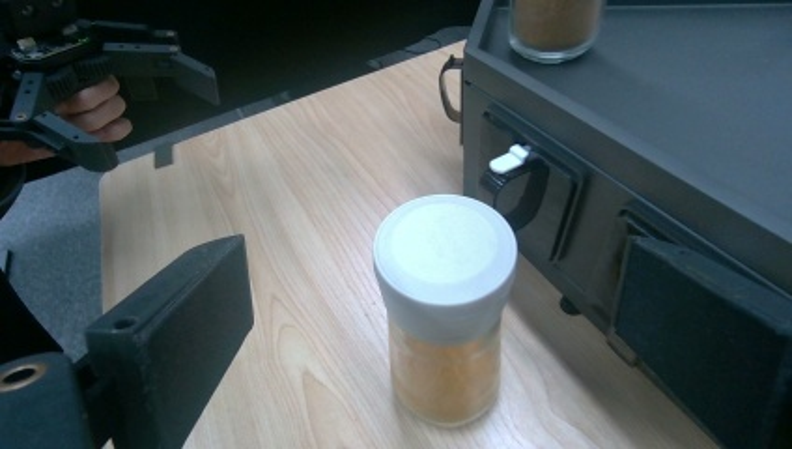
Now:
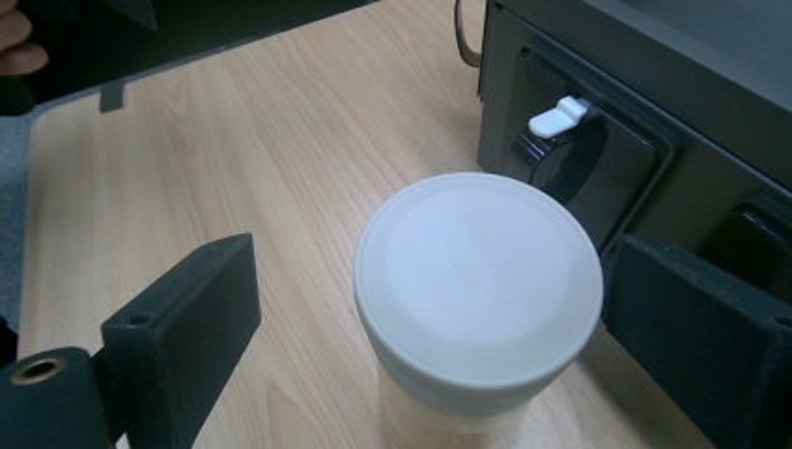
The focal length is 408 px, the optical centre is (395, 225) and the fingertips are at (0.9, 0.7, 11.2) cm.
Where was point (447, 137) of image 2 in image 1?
[439, 177]
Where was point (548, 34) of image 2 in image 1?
[500, 102]
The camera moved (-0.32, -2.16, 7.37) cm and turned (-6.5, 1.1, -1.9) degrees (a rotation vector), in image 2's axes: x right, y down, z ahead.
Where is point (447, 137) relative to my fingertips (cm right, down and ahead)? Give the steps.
Same point in image 1: (439, 177)
Lens distortion: small, but there's too little parallax to triangulate reliably
Depth: about 35.2 cm
Right of the camera = (x - centre x) * depth / focal length = (447 - 395) * 35.2 / 408 = 4.5 cm
Down from the camera = (y - centre y) * depth / focal length = (137 - 225) * 35.2 / 408 = -7.6 cm
Offset = (right, down, depth) - fingertips = (4.5, -7.6, 35.2) - (0.9, 0.7, 11.2) = (3.6, -8.3, 24.0) cm
Is that point where the fingertips would close? no
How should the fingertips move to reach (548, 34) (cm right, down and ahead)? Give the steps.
Same point in image 1: (500, 102)
Lens distortion: small
Corrected for the turn = (500, 102) rotated by (6.5, -1.1, 1.9) degrees = (501, 54)
Disparity in x = 501 - 548 = -47 px
Pixels from centre = 501 - 395 = 106 px
Depth = (focal length * move right - pixels from centre * move ahead) / disparity = (408 * (-0.32) - 106 * 7.37) / (-47) = (-130.56 - 781.22) / (-47) = -911.78 / (-47) = 19.4 cm
Right of the camera = (x - centre x) * depth / focal length = (548 - 395) * 19.4 / 408 = 7.3 cm
Down from the camera = (y - centre y) * depth / focal length = (34 - 225) * 19.4 / 408 = -9.1 cm
Offset = (right, down, depth) - fingertips = (7.3, -9.1, 19.4) - (0.9, 0.7, 11.2) = (6.4, -9.8, 8.2) cm
Is that point where the fingertips would close? no
